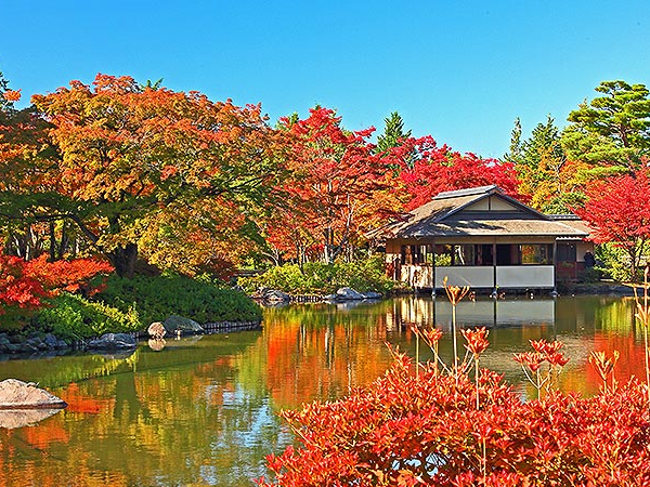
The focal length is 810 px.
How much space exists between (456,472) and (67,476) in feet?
14.2

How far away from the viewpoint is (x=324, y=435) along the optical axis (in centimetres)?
423

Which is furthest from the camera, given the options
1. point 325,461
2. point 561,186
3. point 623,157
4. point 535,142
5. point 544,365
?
point 535,142

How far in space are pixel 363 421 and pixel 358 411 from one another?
0.63 ft

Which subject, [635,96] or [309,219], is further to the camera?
[635,96]

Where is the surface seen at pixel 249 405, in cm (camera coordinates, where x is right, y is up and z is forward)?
(-92, -198, 999)

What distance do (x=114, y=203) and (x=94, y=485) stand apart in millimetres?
11159

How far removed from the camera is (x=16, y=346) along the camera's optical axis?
1467 centimetres

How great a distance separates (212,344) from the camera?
15.7 meters

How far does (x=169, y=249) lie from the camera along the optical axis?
19160 mm

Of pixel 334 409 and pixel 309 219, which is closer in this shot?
pixel 334 409

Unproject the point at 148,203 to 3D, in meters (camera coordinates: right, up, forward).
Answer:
(-3.88, 0.87, 18.01)

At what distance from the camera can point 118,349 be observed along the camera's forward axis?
1532cm

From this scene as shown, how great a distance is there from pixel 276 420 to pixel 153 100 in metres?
10.5

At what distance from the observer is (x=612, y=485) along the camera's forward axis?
346 centimetres

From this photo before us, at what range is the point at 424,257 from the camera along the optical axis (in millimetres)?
29421

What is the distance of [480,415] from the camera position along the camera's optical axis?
4.07 m

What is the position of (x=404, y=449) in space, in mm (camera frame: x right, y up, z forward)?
(402, -1043, 4114)

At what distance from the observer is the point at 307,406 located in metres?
4.69

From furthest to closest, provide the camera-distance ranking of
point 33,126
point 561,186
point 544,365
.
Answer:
point 561,186 > point 33,126 > point 544,365

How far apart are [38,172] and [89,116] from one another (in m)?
1.66

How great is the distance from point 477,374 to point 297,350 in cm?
1050

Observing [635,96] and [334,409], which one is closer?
[334,409]
